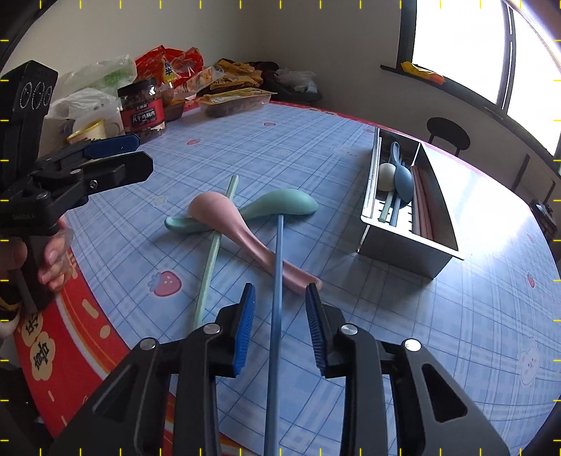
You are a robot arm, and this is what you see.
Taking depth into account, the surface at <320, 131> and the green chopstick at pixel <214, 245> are 33 centimetres apart.
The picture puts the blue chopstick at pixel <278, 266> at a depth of 15 centimetres.
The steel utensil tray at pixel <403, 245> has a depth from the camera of 15 centimetres.
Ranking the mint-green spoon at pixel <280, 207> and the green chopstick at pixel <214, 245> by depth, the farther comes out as the mint-green spoon.
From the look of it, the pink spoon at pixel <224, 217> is 17 centimetres from the camera.
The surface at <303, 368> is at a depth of 11 centimetres.
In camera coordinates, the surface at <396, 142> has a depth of 31 centimetres.
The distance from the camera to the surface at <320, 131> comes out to 39 centimetres.
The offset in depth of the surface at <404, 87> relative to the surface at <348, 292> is 67 centimetres.
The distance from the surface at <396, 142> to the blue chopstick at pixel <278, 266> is 31 centimetres.
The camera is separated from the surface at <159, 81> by 53 centimetres.
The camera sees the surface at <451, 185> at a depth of 28 centimetres.
